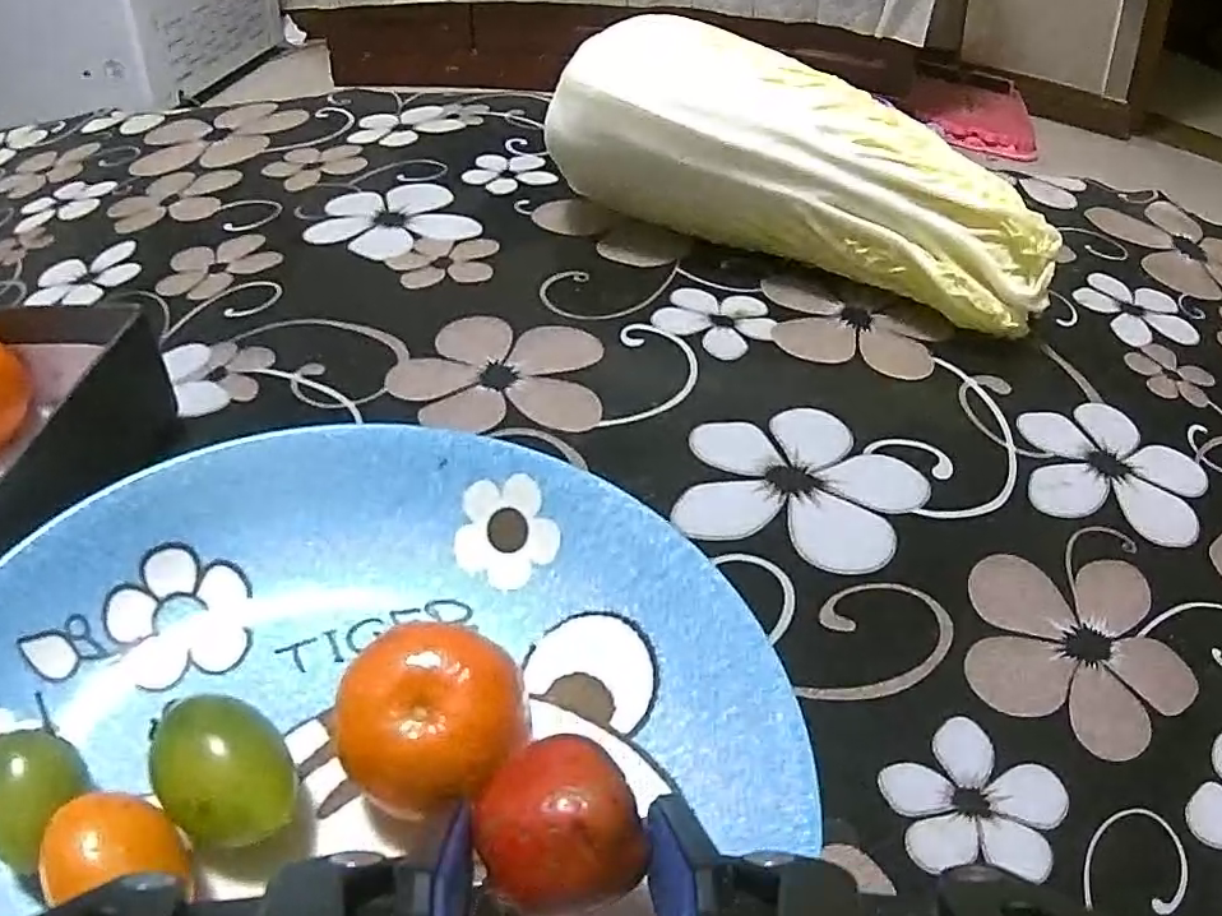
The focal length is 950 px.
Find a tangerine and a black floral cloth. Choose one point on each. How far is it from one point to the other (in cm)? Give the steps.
Tangerine: at (427, 709), depth ≈ 17.6 cm
Black floral cloth: at (1165, 606), depth ≈ 23.4 cm
Difference across the image ≈ 20.1 cm
Depth difference = 23.4 - 17.6 = 5.8 cm
Total distance = sqrt(difference across the image^2 + depth difference^2) = sqrt(20.1^2 + 5.8^2) = 20.9 cm
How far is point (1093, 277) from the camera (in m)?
0.355
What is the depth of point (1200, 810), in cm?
19.1
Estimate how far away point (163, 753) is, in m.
0.181
